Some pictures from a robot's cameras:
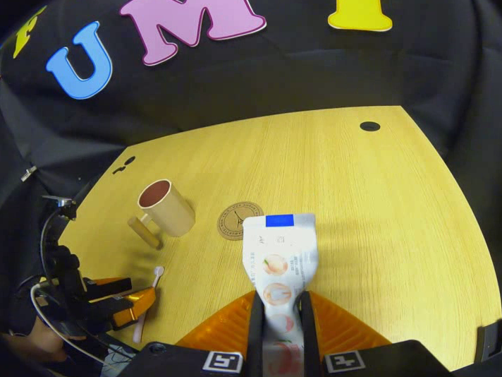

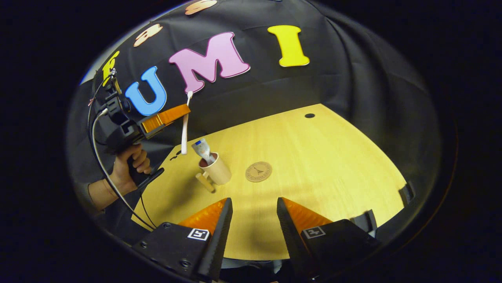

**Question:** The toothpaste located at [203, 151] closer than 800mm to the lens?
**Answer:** yes

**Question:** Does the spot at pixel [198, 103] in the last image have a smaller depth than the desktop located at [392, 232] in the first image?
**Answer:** no

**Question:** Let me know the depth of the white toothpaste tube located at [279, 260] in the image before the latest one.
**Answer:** 123mm

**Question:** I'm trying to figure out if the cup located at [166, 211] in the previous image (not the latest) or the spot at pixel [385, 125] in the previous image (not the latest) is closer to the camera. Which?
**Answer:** the cup located at [166, 211] in the previous image (not the latest)

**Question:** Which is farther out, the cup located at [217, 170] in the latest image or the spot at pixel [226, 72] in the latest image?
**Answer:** the spot at pixel [226, 72] in the latest image

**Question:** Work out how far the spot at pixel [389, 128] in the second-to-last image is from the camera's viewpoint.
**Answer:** 494mm

